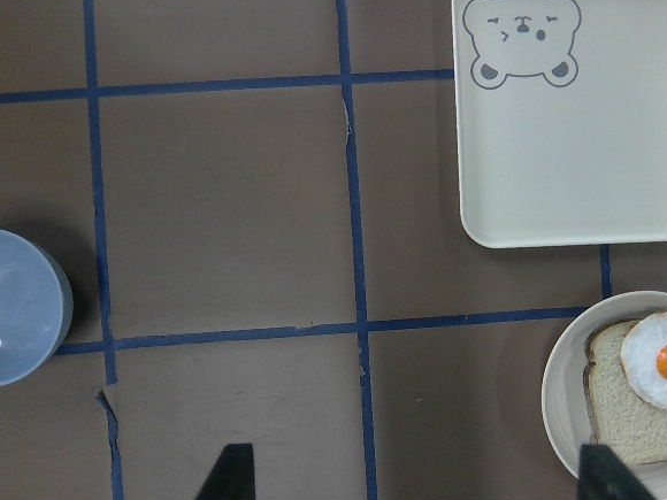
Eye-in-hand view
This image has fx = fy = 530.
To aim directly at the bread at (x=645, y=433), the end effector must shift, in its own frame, down.
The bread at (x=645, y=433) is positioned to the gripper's right.
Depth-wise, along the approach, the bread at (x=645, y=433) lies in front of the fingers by 33 centimeters.
